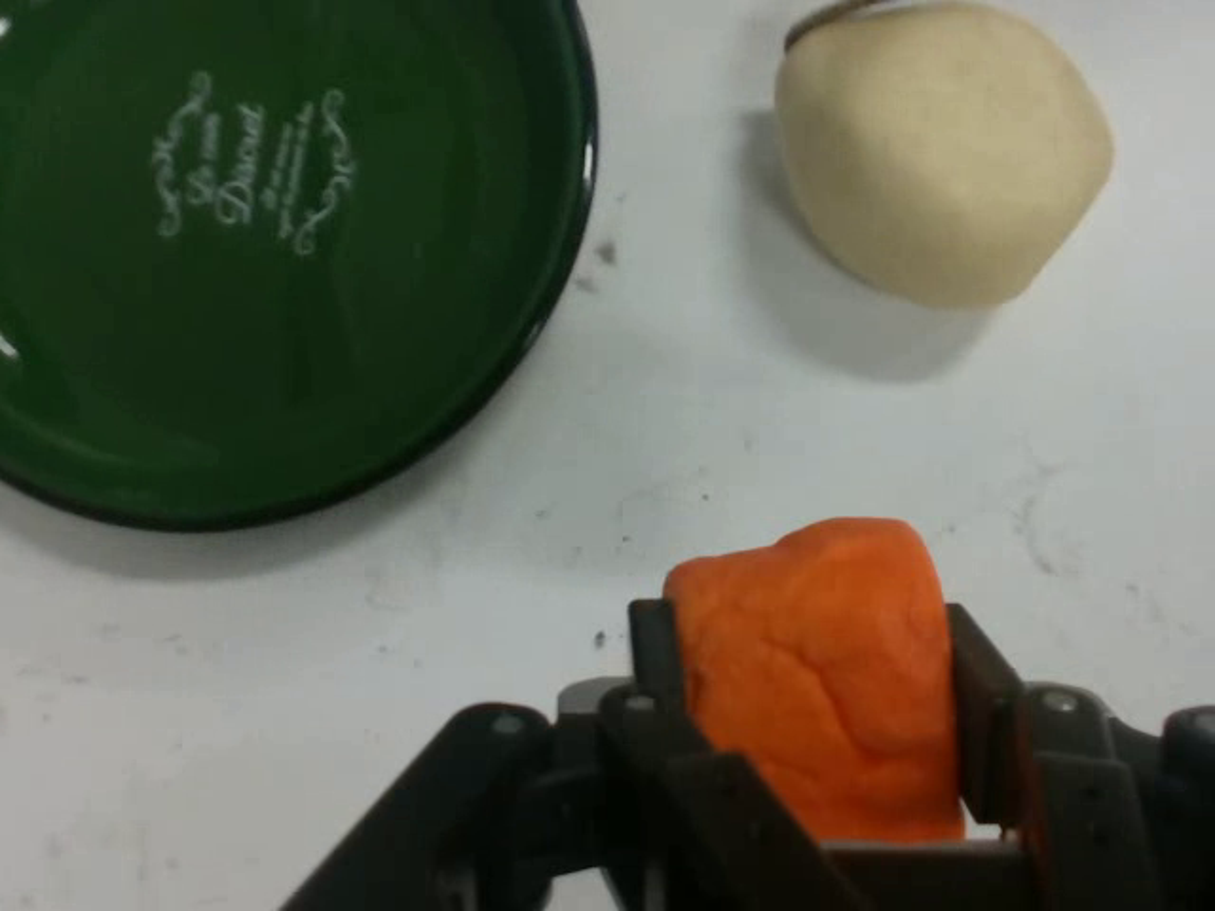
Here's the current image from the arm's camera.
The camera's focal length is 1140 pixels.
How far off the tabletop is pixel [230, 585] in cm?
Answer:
Roughly 0.0 cm.
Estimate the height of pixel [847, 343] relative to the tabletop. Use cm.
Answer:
Roughly 0.0 cm.
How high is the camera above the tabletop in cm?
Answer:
Roughly 33.2 cm.
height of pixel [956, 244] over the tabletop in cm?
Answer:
Roughly 5.1 cm.
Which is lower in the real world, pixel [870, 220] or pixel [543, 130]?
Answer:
Pixel [543, 130].
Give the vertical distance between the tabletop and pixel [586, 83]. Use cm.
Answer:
Roughly 3.0 cm.
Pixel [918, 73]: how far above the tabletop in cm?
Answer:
Roughly 5.9 cm.
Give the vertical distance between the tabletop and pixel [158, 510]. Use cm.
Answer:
Roughly 2.8 cm.
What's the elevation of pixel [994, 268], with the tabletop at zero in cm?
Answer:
Roughly 4.5 cm.
